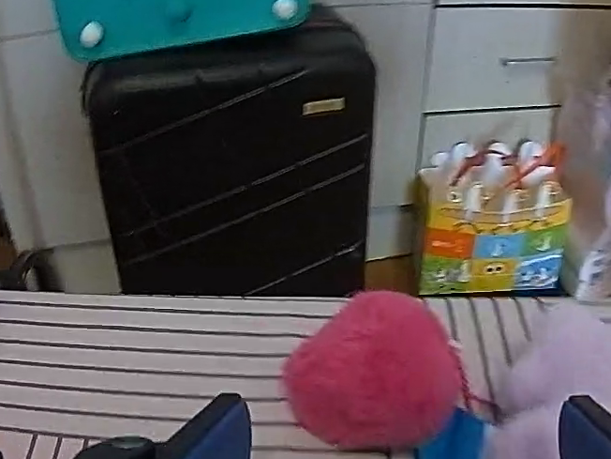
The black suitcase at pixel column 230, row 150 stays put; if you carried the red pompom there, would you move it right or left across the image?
Left
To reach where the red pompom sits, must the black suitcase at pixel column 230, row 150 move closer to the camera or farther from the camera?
Closer
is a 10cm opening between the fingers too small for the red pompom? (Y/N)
N
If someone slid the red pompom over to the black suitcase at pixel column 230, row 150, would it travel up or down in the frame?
Up
